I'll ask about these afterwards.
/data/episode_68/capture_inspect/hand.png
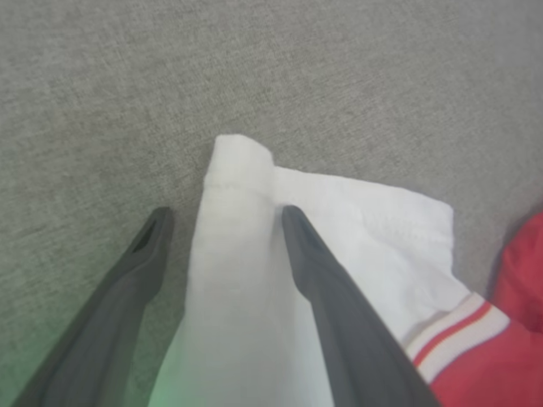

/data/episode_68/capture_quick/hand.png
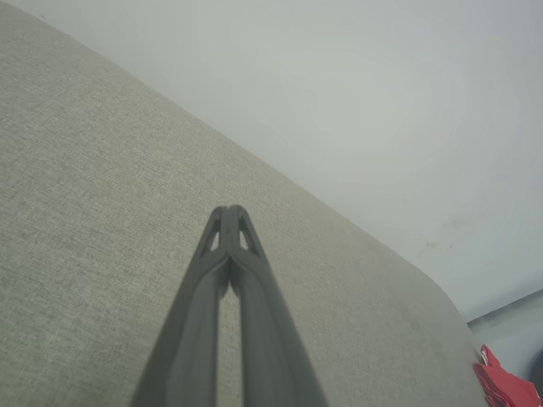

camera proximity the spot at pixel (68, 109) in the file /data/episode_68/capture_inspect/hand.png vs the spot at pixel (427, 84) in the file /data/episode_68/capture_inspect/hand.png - The spot at pixel (68, 109) in the file /data/episode_68/capture_inspect/hand.png
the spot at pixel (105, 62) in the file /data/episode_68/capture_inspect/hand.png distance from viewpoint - 9.7 cm
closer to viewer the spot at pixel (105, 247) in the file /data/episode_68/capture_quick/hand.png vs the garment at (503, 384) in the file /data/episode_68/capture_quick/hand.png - The spot at pixel (105, 247) in the file /data/episode_68/capture_quick/hand.png
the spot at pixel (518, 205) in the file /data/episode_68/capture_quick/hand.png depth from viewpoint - 79.0 cm
